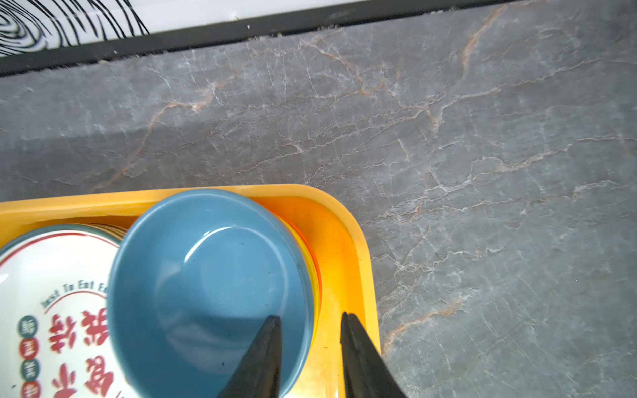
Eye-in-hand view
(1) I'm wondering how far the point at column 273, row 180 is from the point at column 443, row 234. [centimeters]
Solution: 16.9 cm.
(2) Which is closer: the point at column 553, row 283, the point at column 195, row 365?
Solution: The point at column 195, row 365.
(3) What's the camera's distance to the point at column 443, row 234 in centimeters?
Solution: 21.6 cm.
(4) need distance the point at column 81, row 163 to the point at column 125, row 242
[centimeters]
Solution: 18.8 cm.
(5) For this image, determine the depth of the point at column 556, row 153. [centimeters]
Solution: 22.1 cm.
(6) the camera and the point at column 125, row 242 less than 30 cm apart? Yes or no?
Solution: Yes.
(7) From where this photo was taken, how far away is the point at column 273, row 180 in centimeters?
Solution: 22.2 cm.
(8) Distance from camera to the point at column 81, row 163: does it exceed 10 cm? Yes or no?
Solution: Yes.
